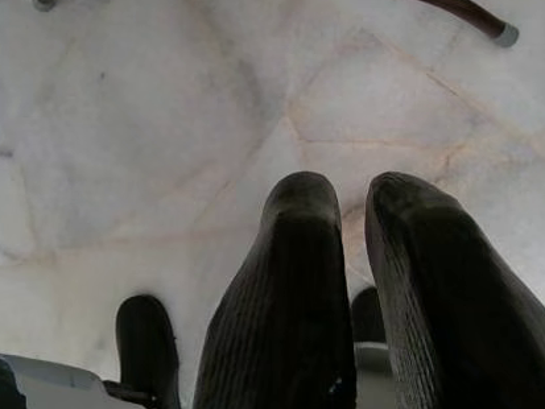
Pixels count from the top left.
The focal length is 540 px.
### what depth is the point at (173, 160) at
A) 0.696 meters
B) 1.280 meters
A)

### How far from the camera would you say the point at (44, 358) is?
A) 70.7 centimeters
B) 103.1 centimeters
A)

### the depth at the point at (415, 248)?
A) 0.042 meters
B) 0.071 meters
B)

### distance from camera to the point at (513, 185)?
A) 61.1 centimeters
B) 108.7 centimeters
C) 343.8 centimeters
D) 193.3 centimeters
A)

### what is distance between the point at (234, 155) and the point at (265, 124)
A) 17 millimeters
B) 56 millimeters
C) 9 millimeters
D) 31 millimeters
B)

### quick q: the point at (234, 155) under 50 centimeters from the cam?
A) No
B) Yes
A)

